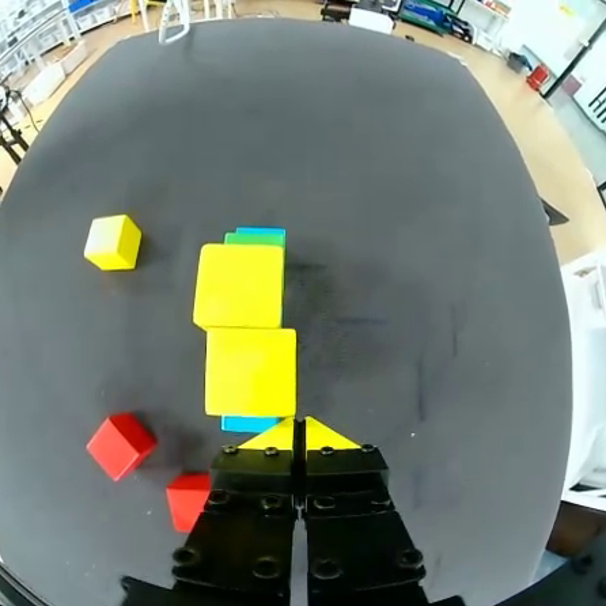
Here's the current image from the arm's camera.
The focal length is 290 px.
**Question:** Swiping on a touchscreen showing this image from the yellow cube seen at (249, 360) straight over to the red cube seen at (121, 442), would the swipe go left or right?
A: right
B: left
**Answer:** B

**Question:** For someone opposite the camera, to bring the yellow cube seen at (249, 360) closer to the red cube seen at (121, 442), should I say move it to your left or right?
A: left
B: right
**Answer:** B

